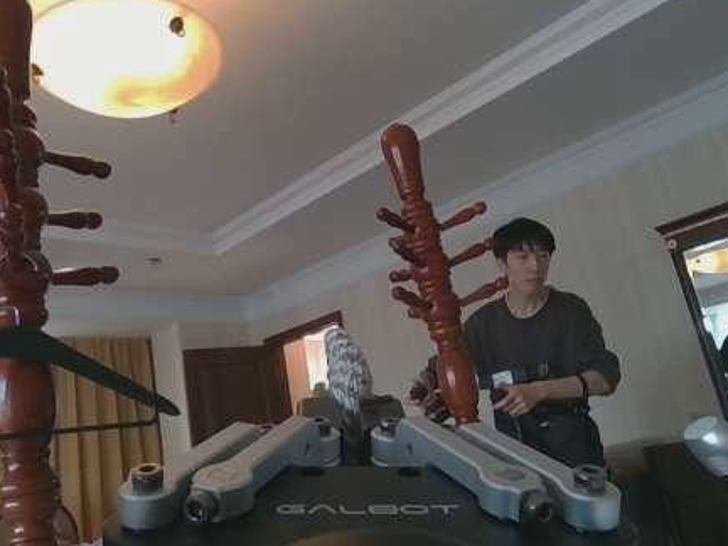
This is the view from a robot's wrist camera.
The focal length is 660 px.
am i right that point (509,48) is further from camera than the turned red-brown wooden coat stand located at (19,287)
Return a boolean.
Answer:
true
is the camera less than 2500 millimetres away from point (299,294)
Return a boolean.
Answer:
false
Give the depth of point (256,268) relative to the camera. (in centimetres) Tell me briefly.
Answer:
In camera coordinates, point (256,268) has a depth of 501.5 centimetres.
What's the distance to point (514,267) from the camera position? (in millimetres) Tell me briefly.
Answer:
The camera sees point (514,267) at a depth of 2207 millimetres.
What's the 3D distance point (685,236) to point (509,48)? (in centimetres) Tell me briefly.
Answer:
Between point (685,236) and point (509,48), the distance is 131.4 centimetres.
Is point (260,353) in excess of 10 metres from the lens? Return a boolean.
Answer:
false
